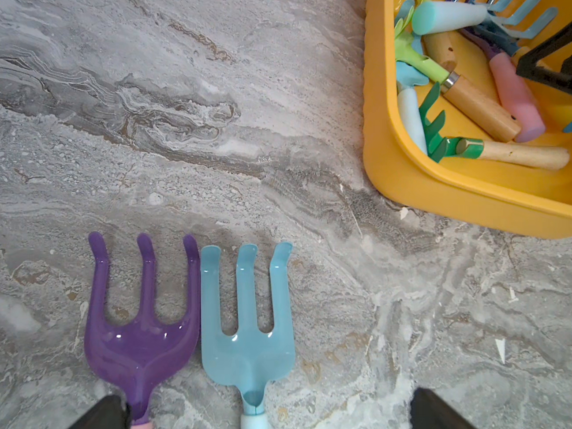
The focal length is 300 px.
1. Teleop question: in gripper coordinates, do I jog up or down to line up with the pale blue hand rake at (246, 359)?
Go down.
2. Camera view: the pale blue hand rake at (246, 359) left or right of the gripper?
Left for the pale blue hand rake at (246, 359).
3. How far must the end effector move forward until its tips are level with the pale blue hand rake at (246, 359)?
About 3.1 in, forward only.
